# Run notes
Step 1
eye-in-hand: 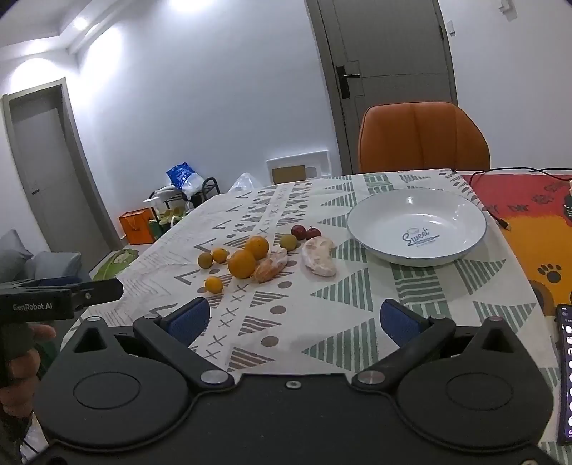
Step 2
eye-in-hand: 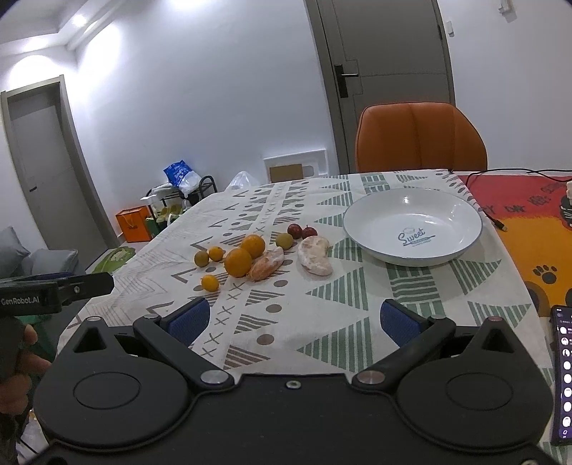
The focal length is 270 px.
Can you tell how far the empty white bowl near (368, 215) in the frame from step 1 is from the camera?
Maybe 41cm.
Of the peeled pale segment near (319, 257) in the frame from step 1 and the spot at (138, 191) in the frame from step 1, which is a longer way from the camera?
I'd go with the spot at (138, 191) in the frame from step 1.
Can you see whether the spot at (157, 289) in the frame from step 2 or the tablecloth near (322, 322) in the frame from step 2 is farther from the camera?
The spot at (157, 289) in the frame from step 2 is the more distant one.
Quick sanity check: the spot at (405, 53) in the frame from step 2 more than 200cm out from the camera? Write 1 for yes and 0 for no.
0
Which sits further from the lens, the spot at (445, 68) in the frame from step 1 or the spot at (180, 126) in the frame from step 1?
Looks like the spot at (180, 126) in the frame from step 1.
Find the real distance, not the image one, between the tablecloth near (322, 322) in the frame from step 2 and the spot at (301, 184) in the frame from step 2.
About 45cm, straight-line.
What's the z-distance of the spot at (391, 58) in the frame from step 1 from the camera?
It's roughly 138cm from the lens.
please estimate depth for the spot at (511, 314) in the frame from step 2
About 21cm.
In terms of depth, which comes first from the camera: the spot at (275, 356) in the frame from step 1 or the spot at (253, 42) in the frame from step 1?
Pretty sure it's the spot at (275, 356) in the frame from step 1.
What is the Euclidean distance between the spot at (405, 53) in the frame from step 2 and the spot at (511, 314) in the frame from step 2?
That's roughly 178cm.
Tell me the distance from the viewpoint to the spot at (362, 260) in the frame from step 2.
Maybe 35cm.
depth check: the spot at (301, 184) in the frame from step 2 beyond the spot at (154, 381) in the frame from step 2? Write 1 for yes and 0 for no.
1
